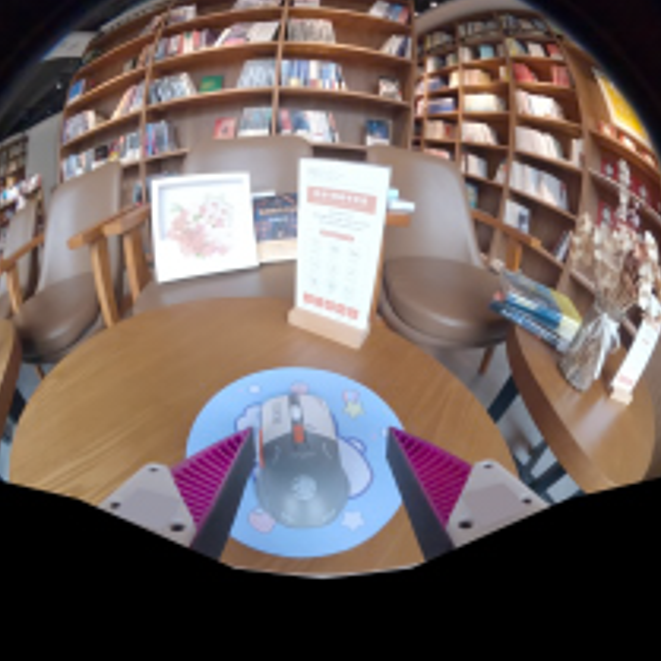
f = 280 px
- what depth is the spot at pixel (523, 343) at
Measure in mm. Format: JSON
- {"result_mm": 389}
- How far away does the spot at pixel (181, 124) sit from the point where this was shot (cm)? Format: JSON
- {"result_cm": 128.2}
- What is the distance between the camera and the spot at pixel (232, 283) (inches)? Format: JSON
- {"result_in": 25.2}
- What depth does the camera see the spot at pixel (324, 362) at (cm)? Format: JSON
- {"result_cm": 31.9}
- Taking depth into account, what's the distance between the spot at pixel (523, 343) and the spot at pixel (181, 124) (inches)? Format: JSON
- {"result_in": 85.4}
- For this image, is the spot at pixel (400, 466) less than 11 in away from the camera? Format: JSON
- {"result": true}
